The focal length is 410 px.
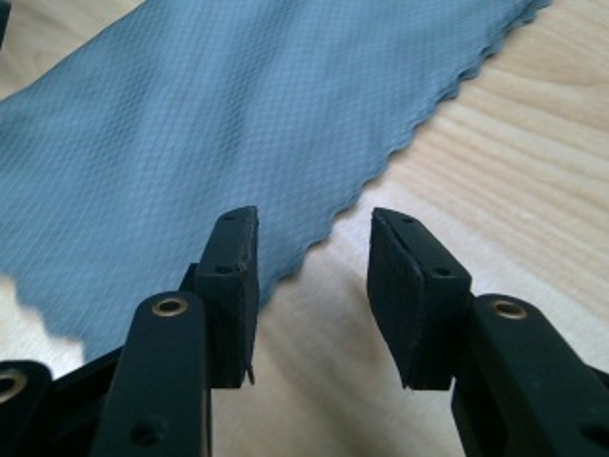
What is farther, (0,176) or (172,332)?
(0,176)

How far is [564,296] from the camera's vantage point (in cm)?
11.7

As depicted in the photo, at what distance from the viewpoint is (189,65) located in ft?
0.50

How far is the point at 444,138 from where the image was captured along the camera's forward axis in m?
0.14

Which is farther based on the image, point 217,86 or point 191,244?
point 217,86

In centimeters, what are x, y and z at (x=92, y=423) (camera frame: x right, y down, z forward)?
(-3.1, 2.9, 5.9)

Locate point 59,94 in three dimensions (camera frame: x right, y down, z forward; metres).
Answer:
(-0.091, -0.050, 0.148)

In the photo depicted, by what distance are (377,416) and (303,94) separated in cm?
10.7

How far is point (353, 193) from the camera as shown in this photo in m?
0.13

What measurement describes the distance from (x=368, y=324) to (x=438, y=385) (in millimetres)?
42

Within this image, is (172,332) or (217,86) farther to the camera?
(217,86)

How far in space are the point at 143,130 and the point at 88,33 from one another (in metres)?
0.06

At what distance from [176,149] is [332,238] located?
62 mm

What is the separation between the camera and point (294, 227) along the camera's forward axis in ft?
0.41

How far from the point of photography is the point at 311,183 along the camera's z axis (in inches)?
5.20

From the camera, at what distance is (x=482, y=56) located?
0.16 metres

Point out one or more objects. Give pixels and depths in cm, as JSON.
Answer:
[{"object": "cloth", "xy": [155, 143], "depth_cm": 13.9}]

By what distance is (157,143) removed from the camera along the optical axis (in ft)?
0.46
